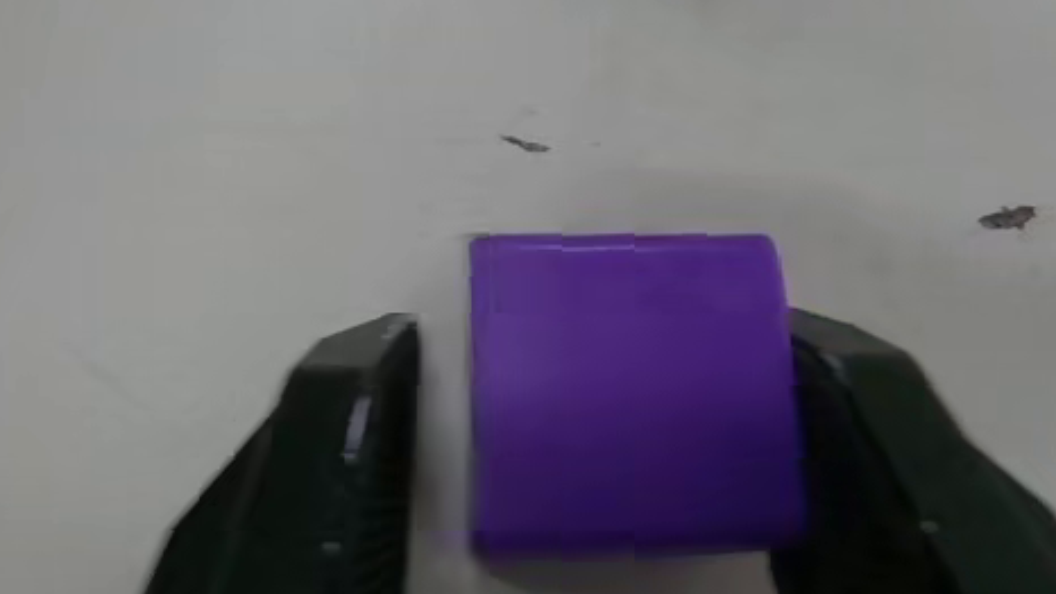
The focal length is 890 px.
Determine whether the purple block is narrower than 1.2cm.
No.
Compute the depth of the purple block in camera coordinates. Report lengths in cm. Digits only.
8.1
